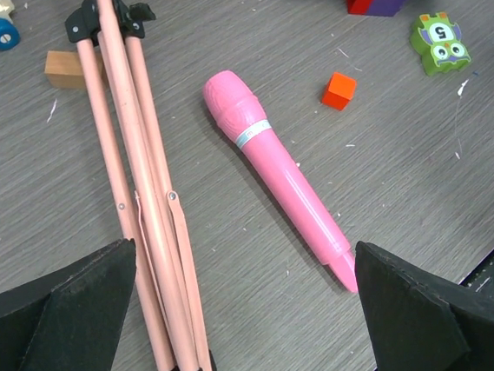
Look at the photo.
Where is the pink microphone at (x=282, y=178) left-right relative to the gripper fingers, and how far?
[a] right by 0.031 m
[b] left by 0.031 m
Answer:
[a]
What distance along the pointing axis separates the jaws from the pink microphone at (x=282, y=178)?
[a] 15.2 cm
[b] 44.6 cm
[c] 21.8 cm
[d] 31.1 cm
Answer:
[a]
